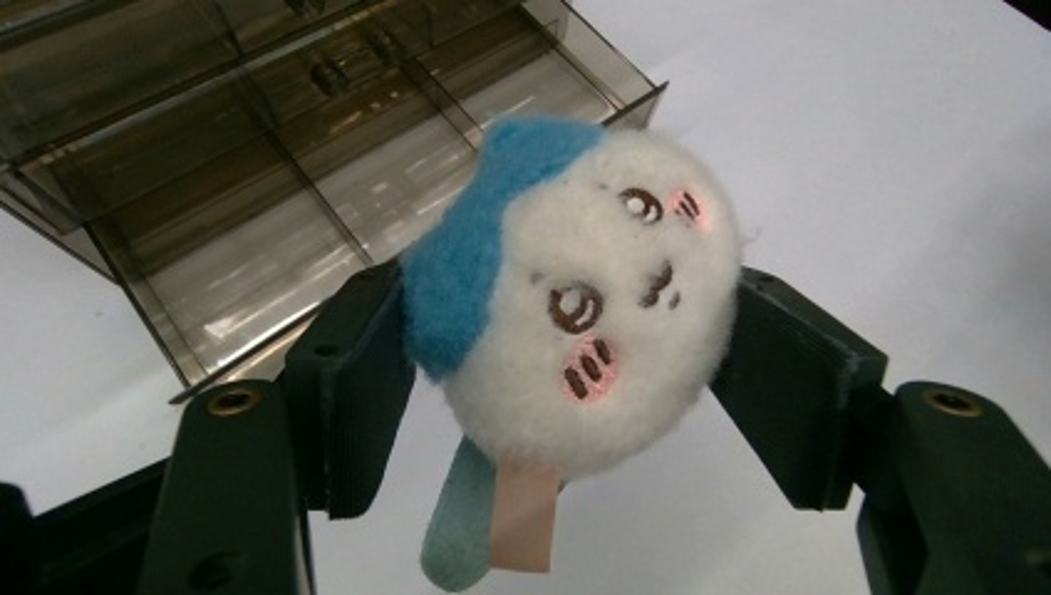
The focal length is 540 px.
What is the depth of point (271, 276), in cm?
21.5
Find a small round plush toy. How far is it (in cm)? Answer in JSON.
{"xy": [573, 266], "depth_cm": 7.1}
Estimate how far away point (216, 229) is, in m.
0.220
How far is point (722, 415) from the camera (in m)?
0.209
